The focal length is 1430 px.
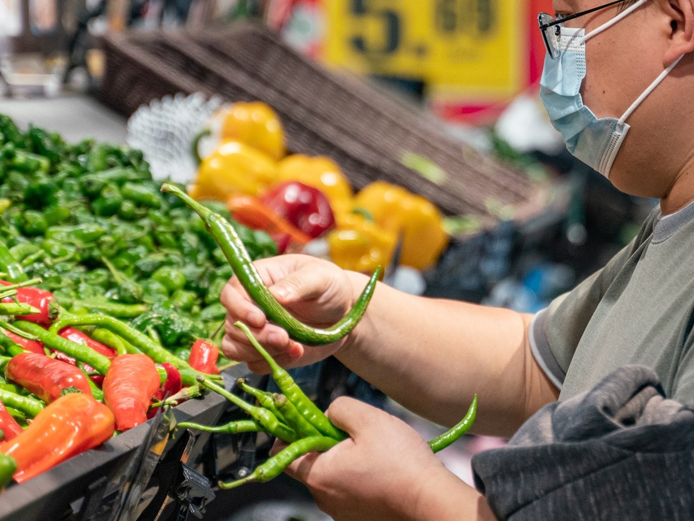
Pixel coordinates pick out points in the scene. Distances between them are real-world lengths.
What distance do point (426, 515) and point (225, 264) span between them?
44.7 inches

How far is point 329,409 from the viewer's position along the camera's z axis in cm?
172

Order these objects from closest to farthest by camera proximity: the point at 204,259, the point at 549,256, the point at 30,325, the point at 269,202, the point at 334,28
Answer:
the point at 30,325 < the point at 204,259 < the point at 269,202 < the point at 549,256 < the point at 334,28

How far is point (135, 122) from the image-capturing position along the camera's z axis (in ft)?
11.8

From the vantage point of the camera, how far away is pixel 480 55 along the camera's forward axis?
7909 millimetres

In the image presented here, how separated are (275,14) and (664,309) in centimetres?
667

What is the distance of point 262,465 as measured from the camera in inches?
68.6

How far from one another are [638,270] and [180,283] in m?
0.98

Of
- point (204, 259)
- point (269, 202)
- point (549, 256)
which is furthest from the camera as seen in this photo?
point (549, 256)

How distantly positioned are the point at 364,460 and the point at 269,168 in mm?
1870

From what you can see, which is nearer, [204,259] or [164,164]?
[204,259]

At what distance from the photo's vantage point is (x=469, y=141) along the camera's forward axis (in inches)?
202

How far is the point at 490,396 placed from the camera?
2102mm

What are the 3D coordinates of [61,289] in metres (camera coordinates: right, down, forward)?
(-0.46, 0.05, 2.29)

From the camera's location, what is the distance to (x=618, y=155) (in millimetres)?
1696

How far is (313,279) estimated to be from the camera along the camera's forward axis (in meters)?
2.08

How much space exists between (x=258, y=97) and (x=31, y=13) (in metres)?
0.65

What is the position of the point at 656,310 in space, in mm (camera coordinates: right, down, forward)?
(345, 55, 1588)

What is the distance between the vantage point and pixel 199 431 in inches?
74.8

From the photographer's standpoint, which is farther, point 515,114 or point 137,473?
point 515,114

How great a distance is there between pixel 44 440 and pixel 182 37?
2711 mm

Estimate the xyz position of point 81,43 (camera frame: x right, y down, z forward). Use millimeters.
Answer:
(-698, -569, 3759)

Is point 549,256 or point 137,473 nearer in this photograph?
point 137,473
